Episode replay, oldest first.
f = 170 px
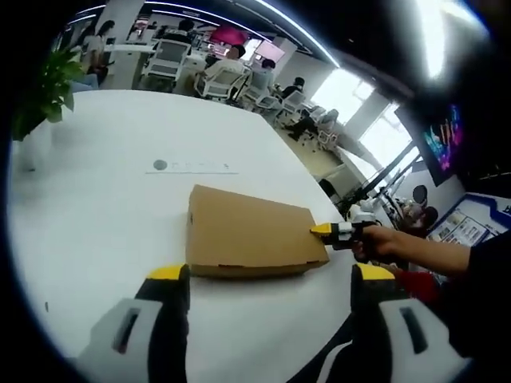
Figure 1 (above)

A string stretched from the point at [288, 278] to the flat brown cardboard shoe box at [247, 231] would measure 7.3 inches.
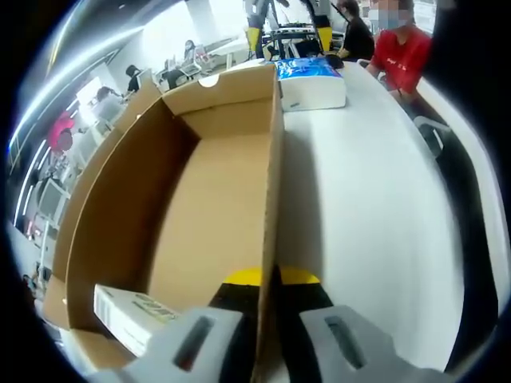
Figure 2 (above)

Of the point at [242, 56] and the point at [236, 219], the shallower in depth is the point at [236, 219].
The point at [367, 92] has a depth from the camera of 9.8 inches.
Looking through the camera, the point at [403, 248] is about 4.3 inches away.
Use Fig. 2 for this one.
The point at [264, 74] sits 5.6 inches from the camera.
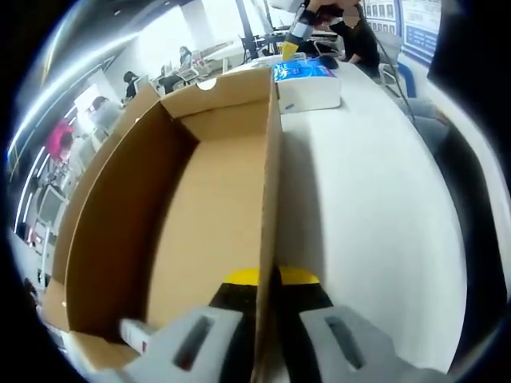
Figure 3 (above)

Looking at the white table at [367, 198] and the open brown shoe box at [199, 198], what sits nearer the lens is the white table.
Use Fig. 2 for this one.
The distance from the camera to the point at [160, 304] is 4.6 inches.
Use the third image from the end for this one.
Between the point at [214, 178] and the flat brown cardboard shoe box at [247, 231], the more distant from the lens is the point at [214, 178].
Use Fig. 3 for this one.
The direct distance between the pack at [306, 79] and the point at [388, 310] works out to 10.9 inches.
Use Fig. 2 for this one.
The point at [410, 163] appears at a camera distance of 5.9 inches.
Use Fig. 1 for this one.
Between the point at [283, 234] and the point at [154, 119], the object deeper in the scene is the point at [154, 119].
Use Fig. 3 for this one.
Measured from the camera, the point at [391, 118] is 7.8 inches away.
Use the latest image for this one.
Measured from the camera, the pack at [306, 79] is 7.5 inches away.
